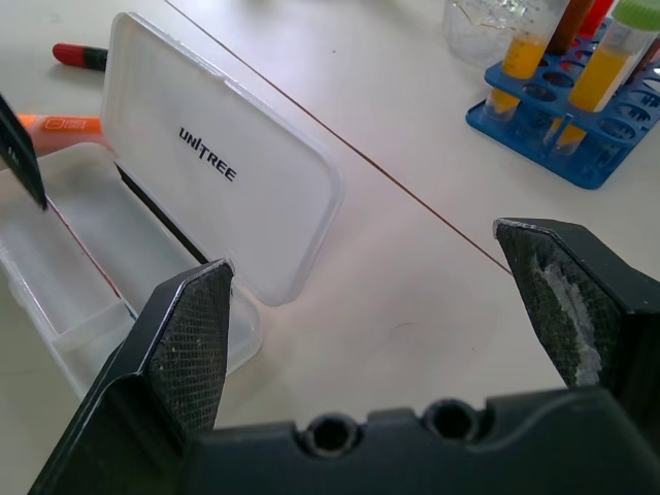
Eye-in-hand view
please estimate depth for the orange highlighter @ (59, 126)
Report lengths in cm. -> From where the picture was taken, the orange highlighter @ (59, 126) is about 29.3 cm away.
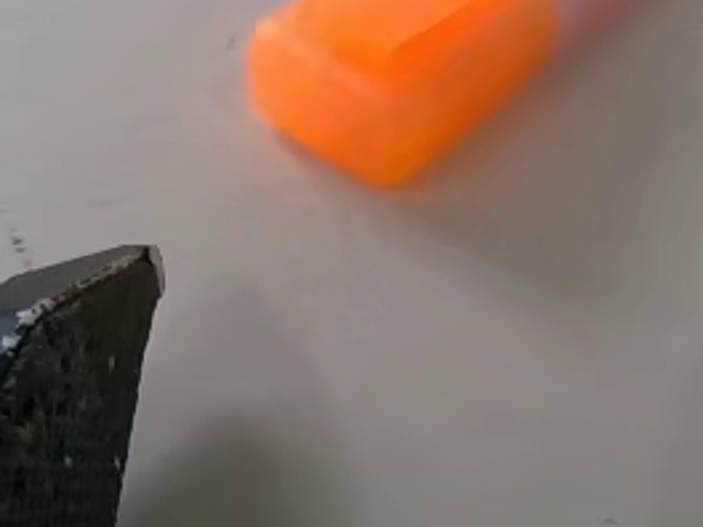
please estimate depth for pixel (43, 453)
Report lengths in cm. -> From where the picture was taken, pixel (43, 453) is about 7.6 cm away.
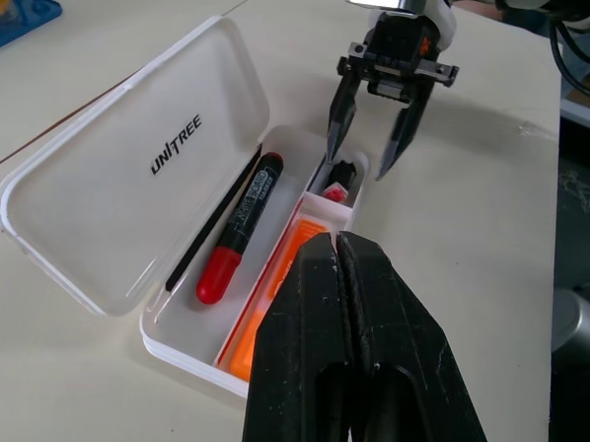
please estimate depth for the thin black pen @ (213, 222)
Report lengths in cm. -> From where the picture was taken, the thin black pen @ (213, 222) is about 25.5 cm away.
